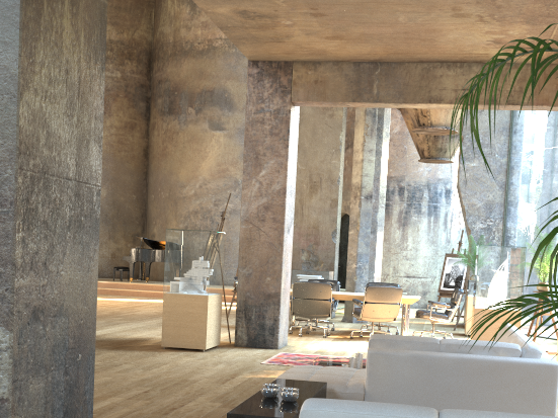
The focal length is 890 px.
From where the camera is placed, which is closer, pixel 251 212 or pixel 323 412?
pixel 323 412

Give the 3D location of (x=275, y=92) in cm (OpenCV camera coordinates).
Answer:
(-4, -153, 1217)

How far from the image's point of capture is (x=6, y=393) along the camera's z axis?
14.5 ft

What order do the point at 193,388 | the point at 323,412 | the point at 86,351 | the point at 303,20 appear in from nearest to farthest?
the point at 323,412 → the point at 86,351 → the point at 193,388 → the point at 303,20

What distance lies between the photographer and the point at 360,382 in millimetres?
6500

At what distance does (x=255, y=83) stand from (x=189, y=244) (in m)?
31.3

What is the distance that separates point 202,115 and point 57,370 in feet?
71.1

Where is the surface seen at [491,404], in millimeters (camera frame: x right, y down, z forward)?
(1517, 1387, 6236)

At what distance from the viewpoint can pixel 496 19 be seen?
31.8ft

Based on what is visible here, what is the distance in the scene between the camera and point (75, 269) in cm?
520

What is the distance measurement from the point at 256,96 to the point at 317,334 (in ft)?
14.6

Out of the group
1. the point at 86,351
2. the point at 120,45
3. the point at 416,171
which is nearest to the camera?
the point at 86,351

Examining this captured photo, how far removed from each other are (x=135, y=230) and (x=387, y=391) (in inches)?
874

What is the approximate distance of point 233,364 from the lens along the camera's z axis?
10.0 m

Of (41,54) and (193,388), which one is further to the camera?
(193,388)

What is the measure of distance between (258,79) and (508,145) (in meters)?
7.43

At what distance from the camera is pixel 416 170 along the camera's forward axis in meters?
25.1

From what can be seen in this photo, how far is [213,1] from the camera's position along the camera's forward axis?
31.3 feet

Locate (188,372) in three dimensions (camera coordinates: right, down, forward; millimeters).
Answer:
(-943, 1708, 9162)

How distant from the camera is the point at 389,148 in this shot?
997 inches

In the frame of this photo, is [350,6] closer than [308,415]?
No

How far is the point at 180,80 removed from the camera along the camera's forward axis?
26715mm

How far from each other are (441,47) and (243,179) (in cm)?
309
